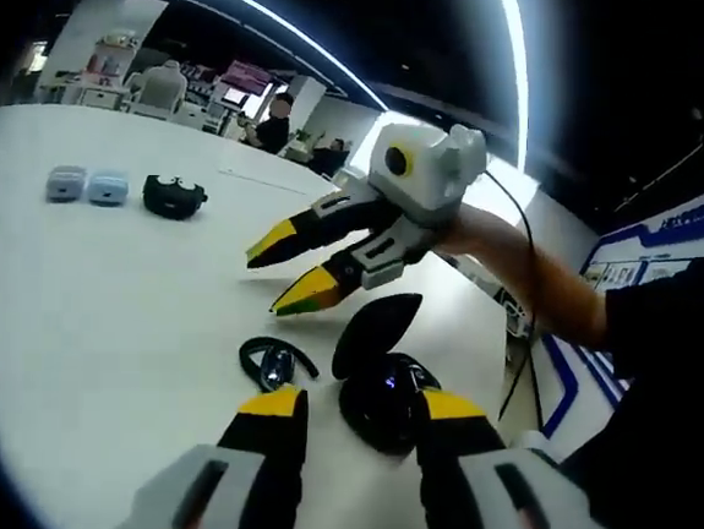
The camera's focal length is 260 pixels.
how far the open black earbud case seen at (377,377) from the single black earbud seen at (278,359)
~2.5 inches
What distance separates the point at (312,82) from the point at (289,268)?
~261.0 inches
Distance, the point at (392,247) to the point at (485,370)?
~8.8 inches
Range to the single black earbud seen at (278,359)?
~5.3 inches
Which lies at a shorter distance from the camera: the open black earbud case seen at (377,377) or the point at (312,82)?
the open black earbud case seen at (377,377)
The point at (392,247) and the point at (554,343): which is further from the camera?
the point at (554,343)
